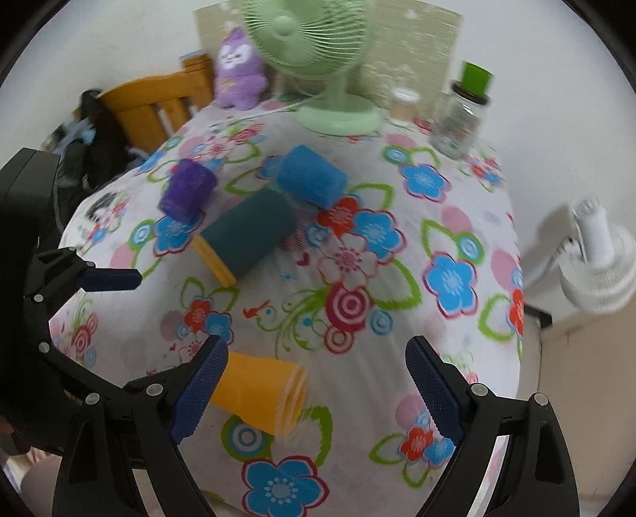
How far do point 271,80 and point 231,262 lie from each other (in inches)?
20.65

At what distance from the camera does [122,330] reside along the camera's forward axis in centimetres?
24.0

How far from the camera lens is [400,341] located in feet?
0.771

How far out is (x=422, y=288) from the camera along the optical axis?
0.855 feet

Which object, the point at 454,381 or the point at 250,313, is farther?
the point at 250,313

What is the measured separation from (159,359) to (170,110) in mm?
765

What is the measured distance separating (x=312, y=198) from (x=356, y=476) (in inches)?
12.31

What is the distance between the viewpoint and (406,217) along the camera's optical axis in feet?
1.004

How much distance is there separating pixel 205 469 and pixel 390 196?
0.409 meters

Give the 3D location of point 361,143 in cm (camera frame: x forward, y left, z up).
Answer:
(38.1, -7.9, 22.4)

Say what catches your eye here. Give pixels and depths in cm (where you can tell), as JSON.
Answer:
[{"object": "purple plush", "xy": [239, 68], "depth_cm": 36.7}, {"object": "yellow cup", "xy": [262, 392], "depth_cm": 15.8}, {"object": "green fan", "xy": [318, 60]}, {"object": "glass bottle", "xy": [461, 119]}, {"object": "purple cup", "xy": [187, 191], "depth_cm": 27.3}, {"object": "blue cup", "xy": [312, 177], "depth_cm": 27.0}]

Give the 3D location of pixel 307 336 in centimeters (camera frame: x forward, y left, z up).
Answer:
(24.0, 0.9, -6.5)

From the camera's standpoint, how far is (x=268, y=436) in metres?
0.195

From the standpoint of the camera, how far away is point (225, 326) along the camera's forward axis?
0.806 ft

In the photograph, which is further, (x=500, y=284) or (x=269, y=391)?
(x=500, y=284)

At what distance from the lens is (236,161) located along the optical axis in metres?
0.366

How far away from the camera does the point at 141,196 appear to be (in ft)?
1.127

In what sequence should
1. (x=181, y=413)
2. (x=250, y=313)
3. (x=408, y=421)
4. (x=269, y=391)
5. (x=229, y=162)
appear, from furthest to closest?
(x=229, y=162) > (x=250, y=313) > (x=408, y=421) > (x=269, y=391) > (x=181, y=413)
